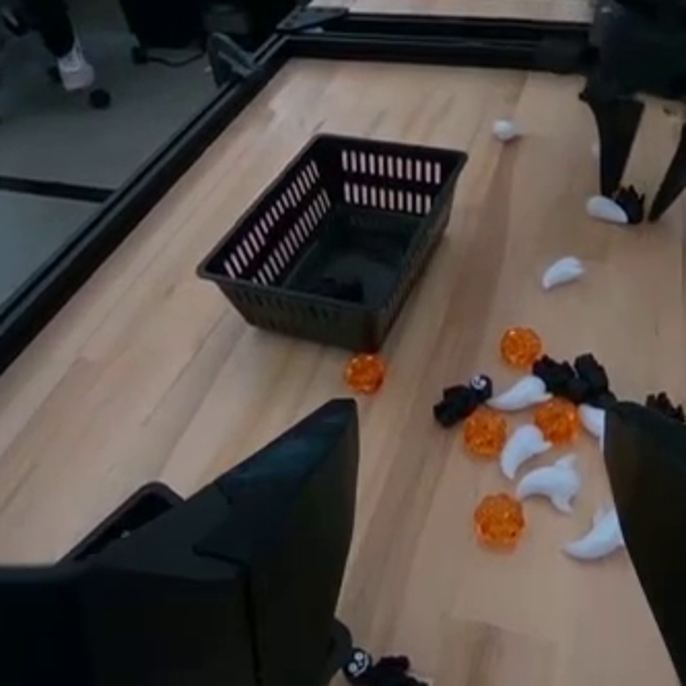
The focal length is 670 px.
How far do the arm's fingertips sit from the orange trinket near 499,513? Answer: About 212 millimeters
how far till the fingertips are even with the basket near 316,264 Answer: About 340 millimeters
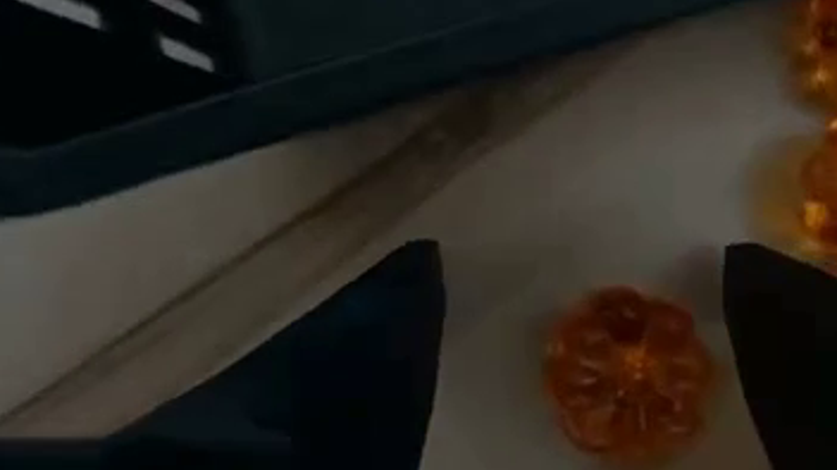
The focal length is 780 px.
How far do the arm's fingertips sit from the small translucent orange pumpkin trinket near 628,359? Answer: About 11 millimeters
